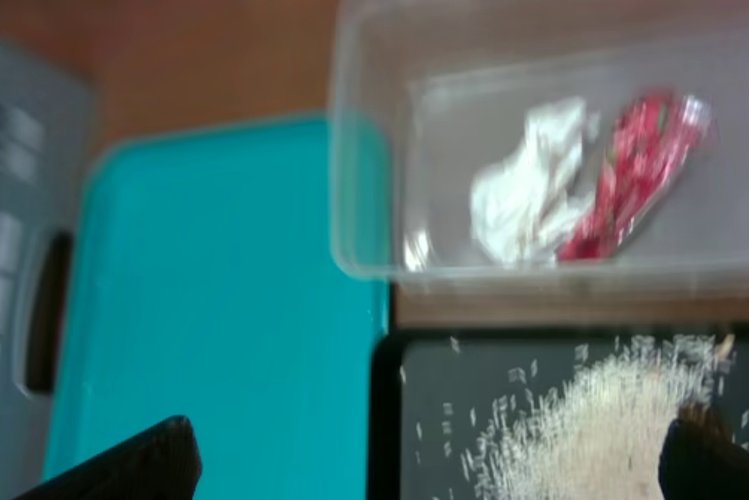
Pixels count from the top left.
the black tray seen at 463,379 sideways distance from gripper ... right 1.0 in
the black tray seen at 463,379 ahead of fingertips along the approach axis ... 8.2 in
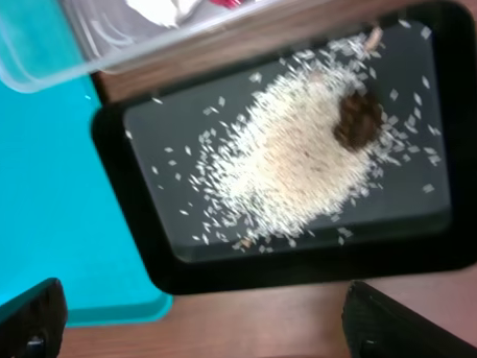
the black tray seen at 422,232 sideways distance from gripper ... right 7.1 in
the black tray seen at 422,232 ahead of fingertips along the approach axis ... 6.4 in
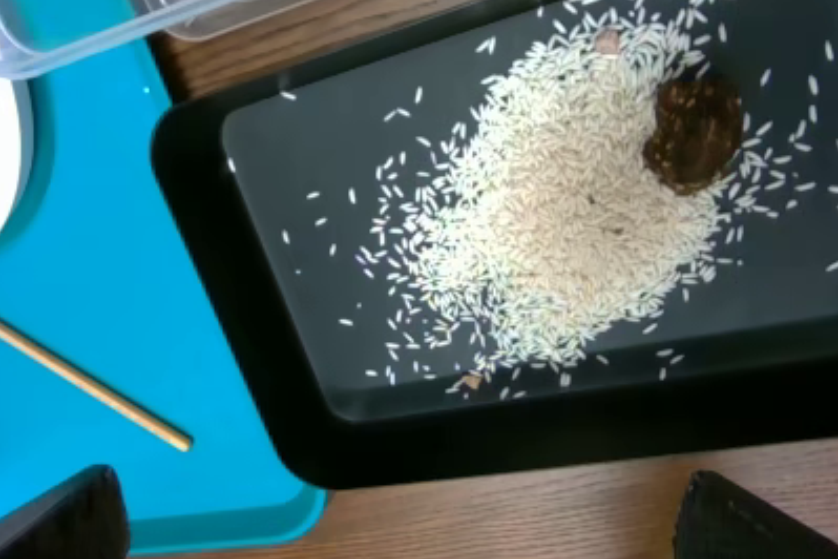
the black tray seen at 820,362 sideways distance from gripper ... right 6.8 in
the black tray seen at 820,362 ahead of fingertips along the approach axis ... 6.5 in
